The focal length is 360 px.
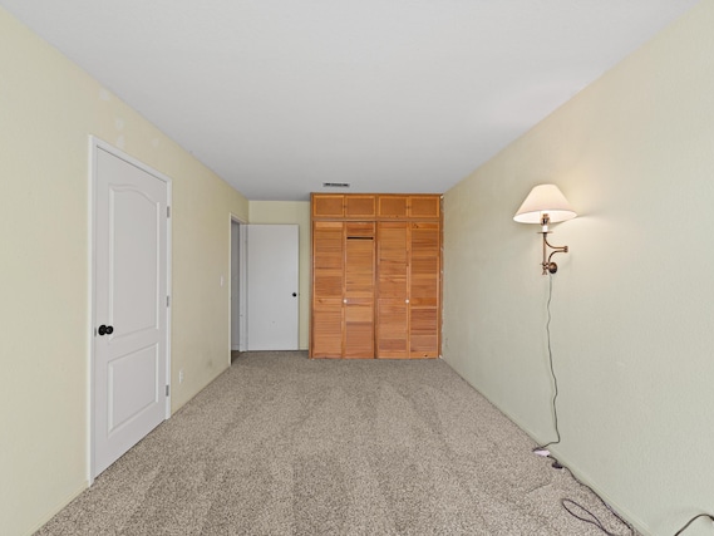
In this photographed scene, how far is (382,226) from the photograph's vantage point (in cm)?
509

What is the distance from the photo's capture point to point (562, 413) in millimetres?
2376

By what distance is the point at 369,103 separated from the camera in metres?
2.36

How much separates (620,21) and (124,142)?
9.31ft

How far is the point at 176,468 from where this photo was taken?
7.32ft

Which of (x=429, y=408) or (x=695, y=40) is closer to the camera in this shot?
(x=695, y=40)

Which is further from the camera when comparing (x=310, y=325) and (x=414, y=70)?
(x=310, y=325)

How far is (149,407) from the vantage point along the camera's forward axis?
271cm

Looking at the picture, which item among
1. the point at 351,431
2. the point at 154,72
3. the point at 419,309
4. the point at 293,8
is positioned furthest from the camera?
the point at 419,309

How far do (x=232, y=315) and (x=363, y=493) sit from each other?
3.83 metres

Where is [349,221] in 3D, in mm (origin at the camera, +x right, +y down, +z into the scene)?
(-112, -655, 5069)

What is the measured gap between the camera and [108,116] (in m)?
2.20

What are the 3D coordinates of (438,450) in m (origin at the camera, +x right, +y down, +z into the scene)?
(0.57, 1.27, 2.52)

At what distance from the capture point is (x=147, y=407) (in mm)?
2677

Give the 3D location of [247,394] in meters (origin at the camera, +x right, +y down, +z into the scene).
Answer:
(-1.11, 1.28, 3.60)

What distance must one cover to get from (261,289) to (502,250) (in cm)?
361

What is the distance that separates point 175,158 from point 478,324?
3335mm

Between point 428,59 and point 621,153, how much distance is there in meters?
1.12

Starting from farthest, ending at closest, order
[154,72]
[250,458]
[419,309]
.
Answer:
1. [419,309]
2. [250,458]
3. [154,72]

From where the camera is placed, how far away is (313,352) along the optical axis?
5.08 m

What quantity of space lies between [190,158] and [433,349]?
3.87m

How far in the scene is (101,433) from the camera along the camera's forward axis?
7.04ft

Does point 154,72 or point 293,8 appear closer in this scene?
point 293,8
